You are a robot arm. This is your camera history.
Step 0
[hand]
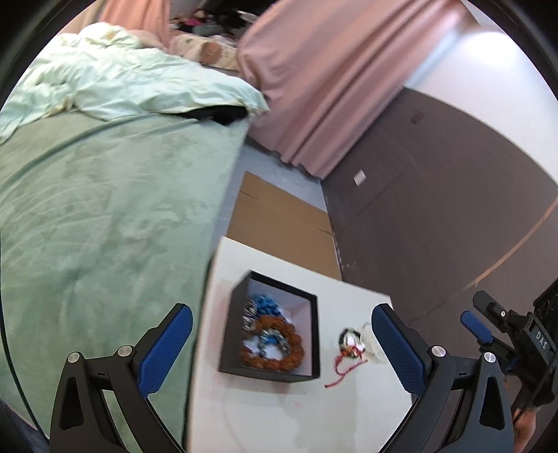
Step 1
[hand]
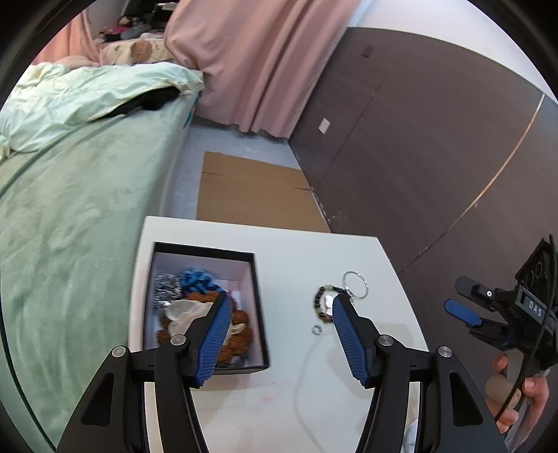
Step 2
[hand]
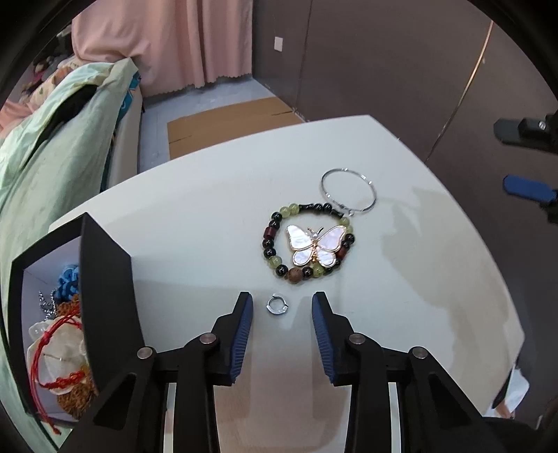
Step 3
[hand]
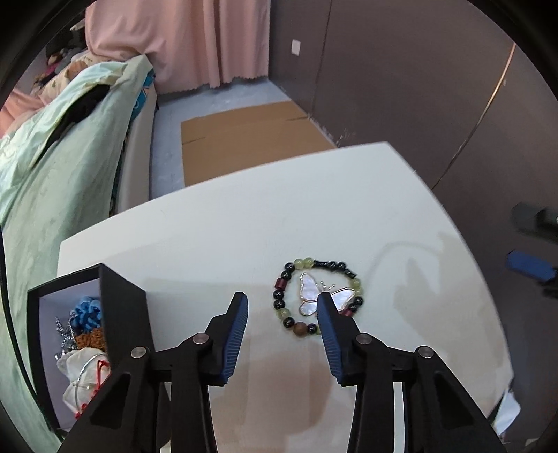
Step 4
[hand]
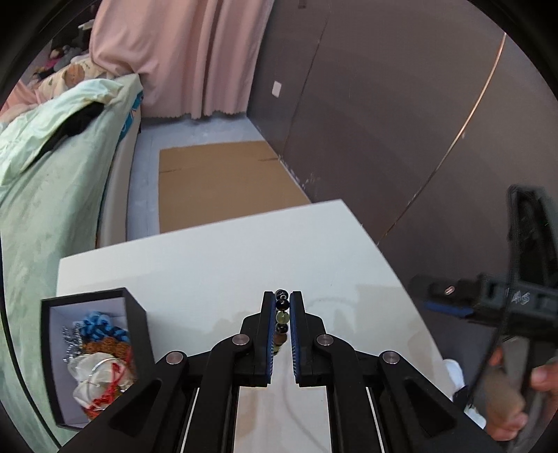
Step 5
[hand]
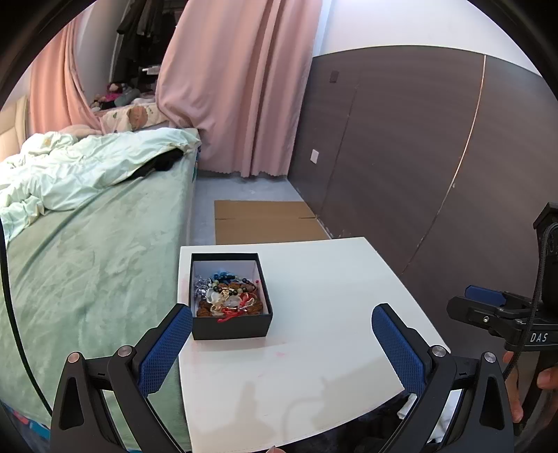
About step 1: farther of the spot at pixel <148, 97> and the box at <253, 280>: the spot at pixel <148, 97>
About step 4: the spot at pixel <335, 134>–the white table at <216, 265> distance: 0.759 m
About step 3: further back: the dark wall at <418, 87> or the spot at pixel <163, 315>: the dark wall at <418, 87>
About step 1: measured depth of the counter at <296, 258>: 0.320 m
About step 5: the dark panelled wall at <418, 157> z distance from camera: 0.664 m
